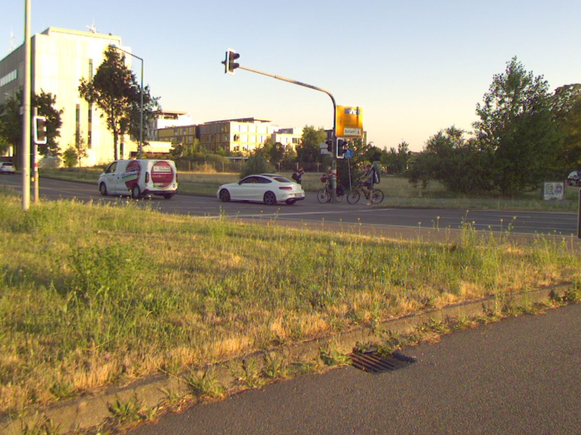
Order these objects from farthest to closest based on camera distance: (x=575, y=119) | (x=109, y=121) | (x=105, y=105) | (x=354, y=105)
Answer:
(x=575, y=119) > (x=105, y=105) > (x=109, y=121) > (x=354, y=105)

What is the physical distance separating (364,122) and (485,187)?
10.5 m

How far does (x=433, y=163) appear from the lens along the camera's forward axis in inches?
1227

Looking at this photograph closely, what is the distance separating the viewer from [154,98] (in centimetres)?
4316

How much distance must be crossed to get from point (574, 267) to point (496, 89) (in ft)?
87.6

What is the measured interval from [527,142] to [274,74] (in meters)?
15.7

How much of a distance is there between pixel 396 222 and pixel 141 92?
33185mm

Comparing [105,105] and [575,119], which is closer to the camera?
[105,105]

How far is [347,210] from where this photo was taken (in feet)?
68.4

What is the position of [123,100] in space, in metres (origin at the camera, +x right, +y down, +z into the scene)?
(-13.68, -9.21, 43.22)

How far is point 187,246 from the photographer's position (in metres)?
8.60

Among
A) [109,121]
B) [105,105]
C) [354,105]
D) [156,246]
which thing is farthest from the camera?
[105,105]

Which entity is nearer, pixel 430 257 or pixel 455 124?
pixel 430 257

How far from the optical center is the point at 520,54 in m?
30.6

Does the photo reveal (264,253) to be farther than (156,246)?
No

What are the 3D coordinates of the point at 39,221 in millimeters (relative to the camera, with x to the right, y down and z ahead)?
(-4733, 76, 10042)

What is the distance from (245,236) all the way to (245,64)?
45.6 ft

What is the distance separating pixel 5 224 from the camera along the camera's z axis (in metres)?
11.0

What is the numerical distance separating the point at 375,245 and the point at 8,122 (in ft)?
258

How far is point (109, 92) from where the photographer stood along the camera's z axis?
1642 inches

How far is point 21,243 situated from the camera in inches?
329

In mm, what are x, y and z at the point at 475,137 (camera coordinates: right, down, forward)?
(10731, -4510, 31713)

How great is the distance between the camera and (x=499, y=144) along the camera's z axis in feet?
105
